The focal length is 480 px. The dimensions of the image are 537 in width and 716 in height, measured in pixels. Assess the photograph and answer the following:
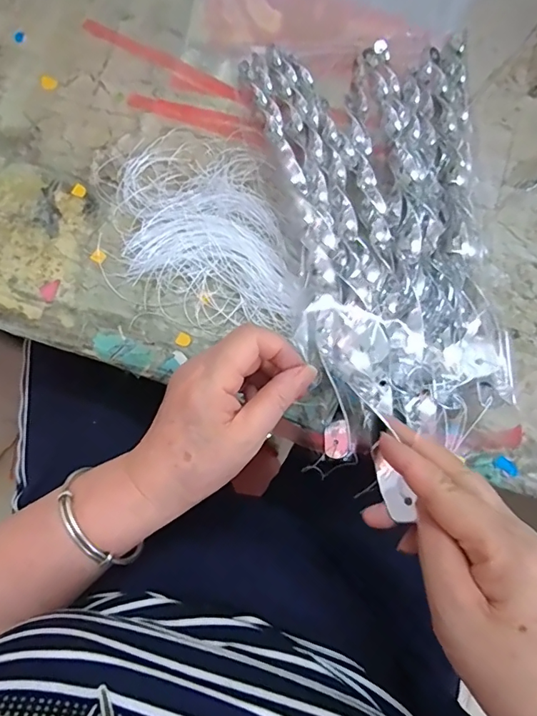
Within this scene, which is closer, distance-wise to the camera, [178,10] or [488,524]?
[488,524]

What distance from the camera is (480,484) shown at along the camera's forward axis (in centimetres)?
23.8

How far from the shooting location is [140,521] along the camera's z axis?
269 mm

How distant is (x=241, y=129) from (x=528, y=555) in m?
0.372

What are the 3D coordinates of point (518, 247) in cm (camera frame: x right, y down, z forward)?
(20.7, -9.2, 39.7)

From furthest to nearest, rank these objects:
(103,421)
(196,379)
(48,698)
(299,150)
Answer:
(103,421)
(299,150)
(196,379)
(48,698)

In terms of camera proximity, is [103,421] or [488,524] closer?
[488,524]

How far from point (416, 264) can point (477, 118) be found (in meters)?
0.173

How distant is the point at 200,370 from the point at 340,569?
0.225 m

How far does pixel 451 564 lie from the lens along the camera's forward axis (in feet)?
0.719

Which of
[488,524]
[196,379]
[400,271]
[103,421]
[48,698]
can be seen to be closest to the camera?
[48,698]

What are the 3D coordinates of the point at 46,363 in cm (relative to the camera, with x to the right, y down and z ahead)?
(-21.3, 0.5, 45.9)

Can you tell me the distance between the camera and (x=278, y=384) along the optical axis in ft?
0.931

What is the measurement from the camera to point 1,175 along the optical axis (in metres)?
0.408

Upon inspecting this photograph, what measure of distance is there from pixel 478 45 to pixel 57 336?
0.457 meters

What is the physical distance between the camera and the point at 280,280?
1.239 ft

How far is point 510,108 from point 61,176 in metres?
0.400

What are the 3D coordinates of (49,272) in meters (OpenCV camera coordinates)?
(-0.177, -0.069, 0.387)

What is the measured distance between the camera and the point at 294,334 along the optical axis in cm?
37.2

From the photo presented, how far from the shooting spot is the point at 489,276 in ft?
1.266

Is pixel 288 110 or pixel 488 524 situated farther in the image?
pixel 288 110

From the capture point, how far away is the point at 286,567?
37.5cm

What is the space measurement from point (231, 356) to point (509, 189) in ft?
1.001
